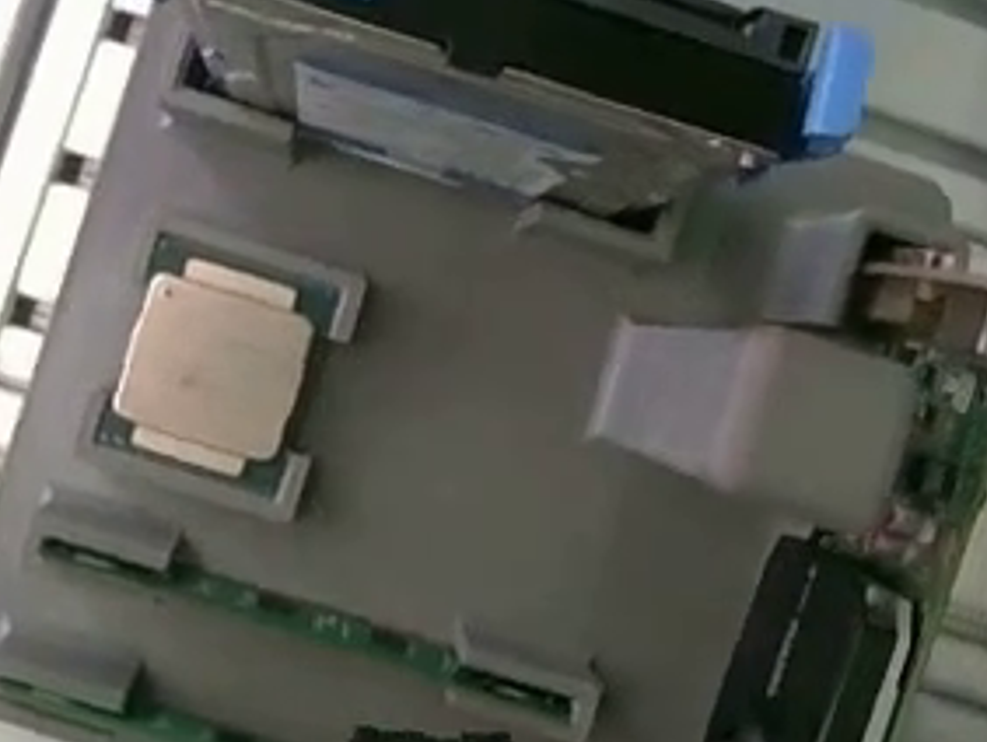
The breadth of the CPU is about 4.4 cm.
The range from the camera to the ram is 34.0 cm.
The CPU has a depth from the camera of 34.3 cm.
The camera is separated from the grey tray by 35.7 cm.
